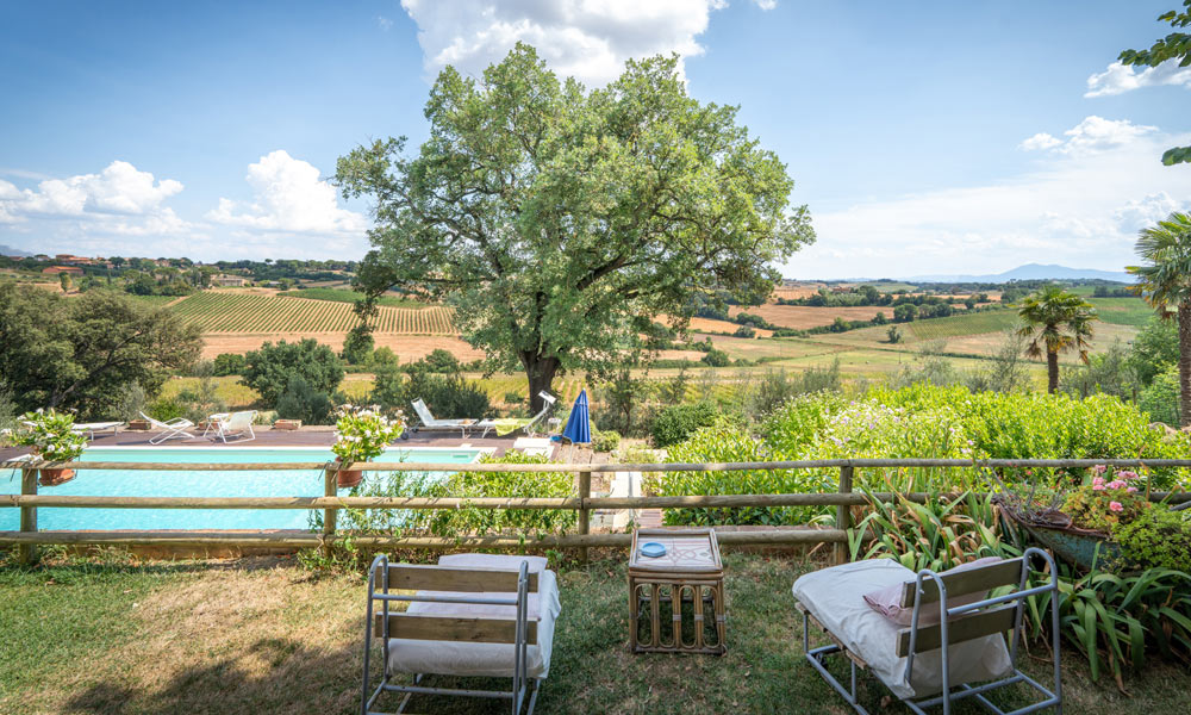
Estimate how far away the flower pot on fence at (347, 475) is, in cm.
425.0
